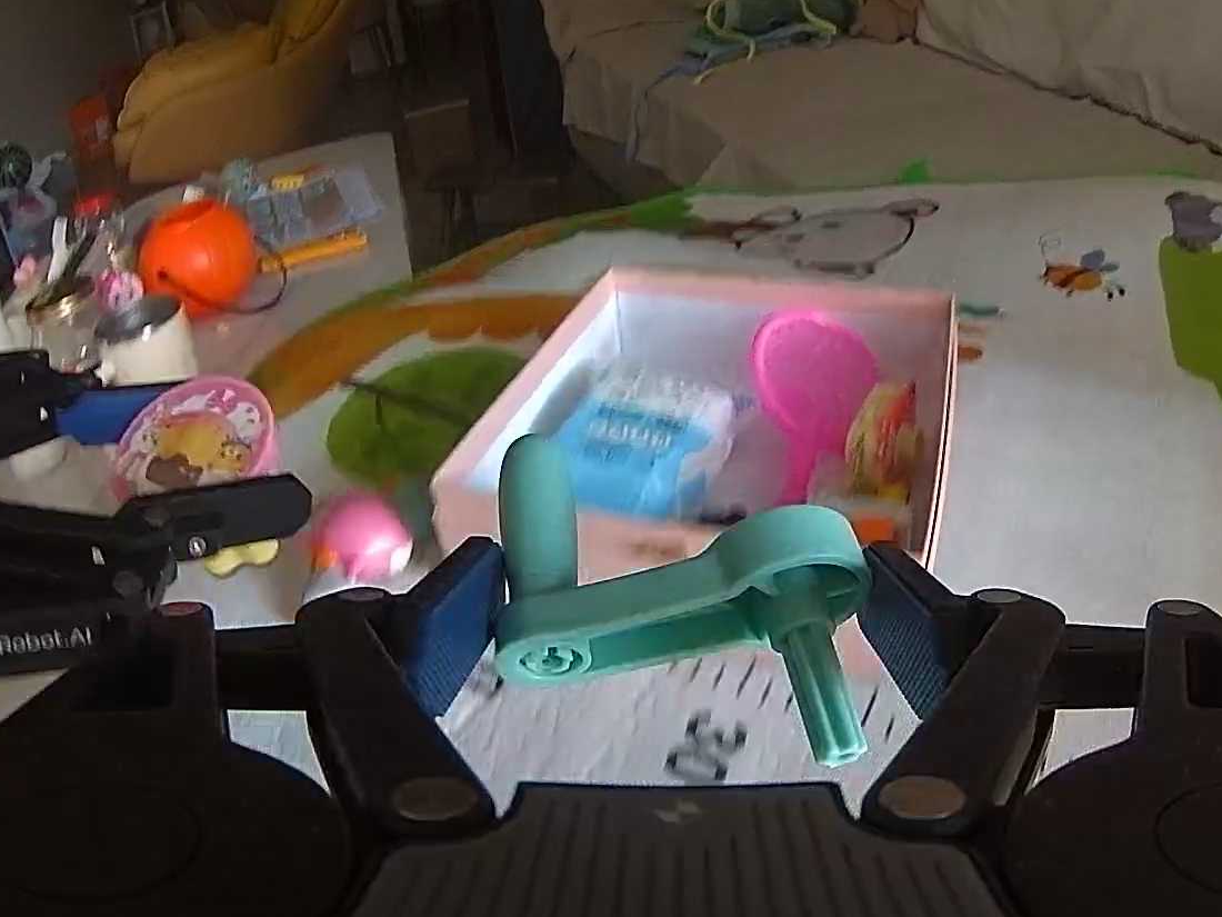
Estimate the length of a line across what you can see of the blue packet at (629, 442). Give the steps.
True size ≈ 7.9 cm
Endpoints: (559, 428), (724, 463)
Size in pixels = sqrt((724 - 559)^2 + (463 - 428)^2) = 169 px
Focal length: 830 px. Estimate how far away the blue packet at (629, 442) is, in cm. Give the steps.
Distance = focal length * true size / size in pixels = 830 * 7.9 / 169 = 38.8 cm
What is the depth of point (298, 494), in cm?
18.0
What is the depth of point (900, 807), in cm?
5.5
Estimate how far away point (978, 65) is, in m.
1.469
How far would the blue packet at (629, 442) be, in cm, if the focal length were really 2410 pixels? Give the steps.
Distance = focal length * true size / size in pixels = 2410 * 7.9 / 169 = 112.7 cm
